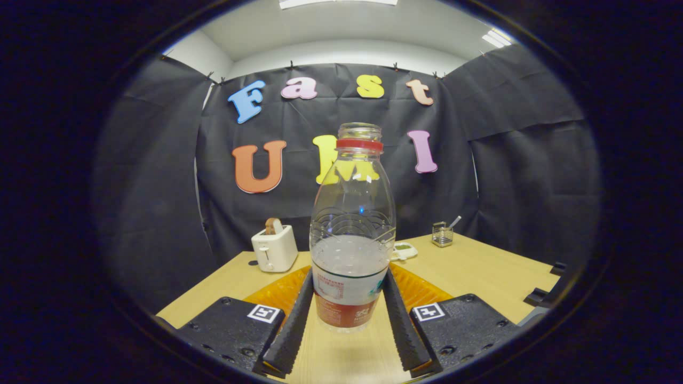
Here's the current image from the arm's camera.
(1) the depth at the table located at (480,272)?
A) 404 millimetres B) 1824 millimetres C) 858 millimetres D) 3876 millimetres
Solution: A
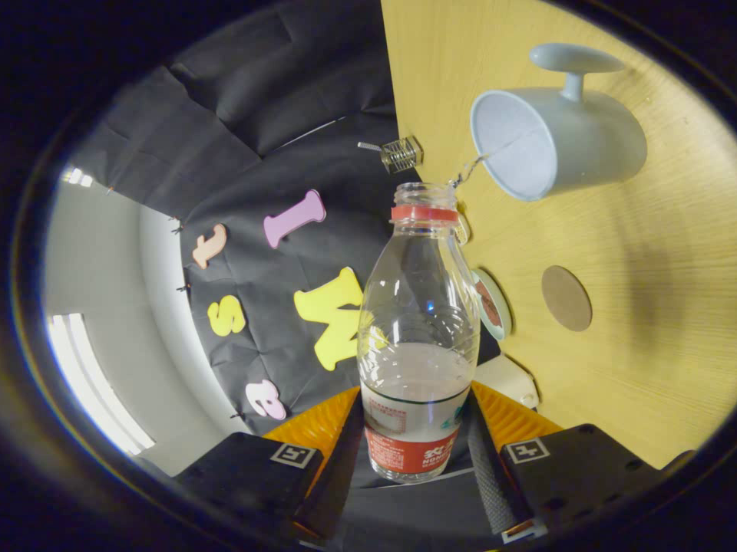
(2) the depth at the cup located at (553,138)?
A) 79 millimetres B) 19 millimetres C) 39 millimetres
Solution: A
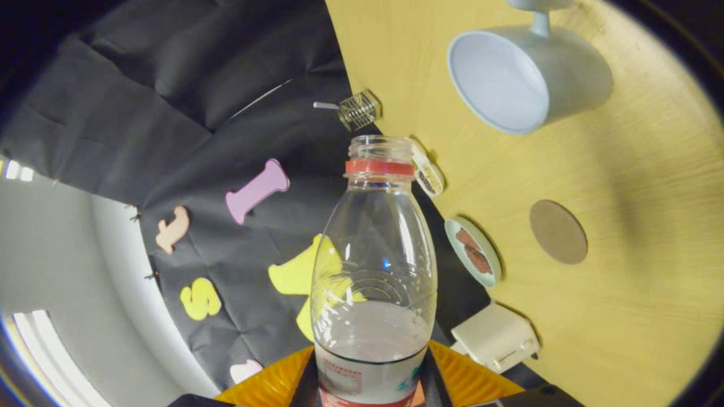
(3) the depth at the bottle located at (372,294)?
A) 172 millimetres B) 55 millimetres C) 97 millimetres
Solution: C
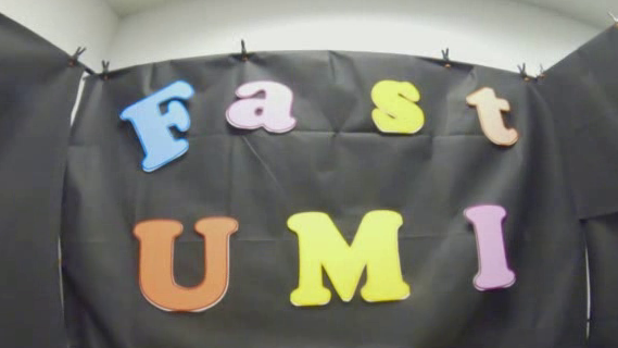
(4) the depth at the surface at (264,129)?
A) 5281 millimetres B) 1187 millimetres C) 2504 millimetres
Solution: B
